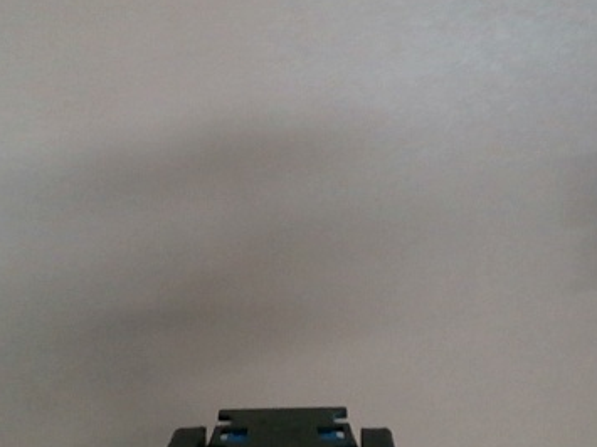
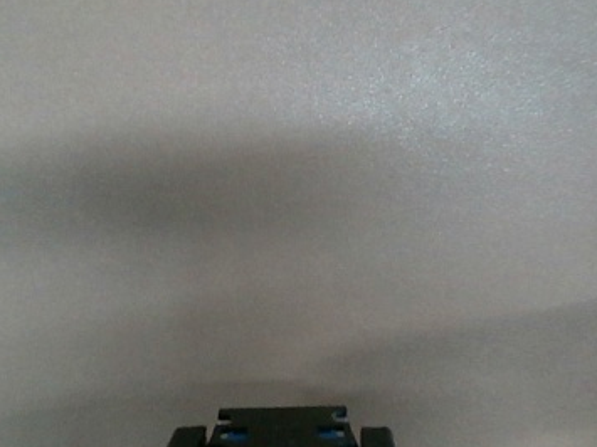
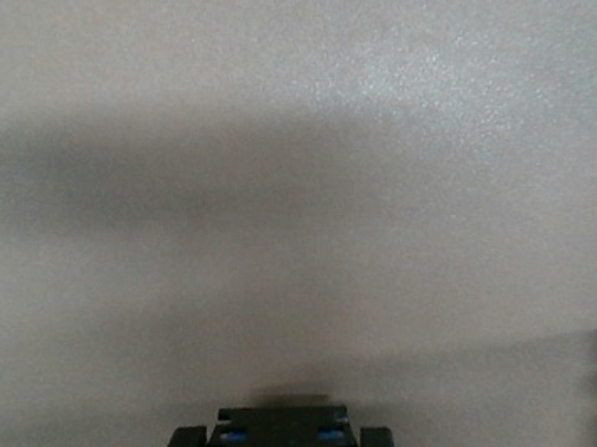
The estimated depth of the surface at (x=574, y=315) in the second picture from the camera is 19 cm.
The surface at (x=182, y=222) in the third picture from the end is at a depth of 37 cm.
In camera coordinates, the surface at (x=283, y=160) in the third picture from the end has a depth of 36 cm.
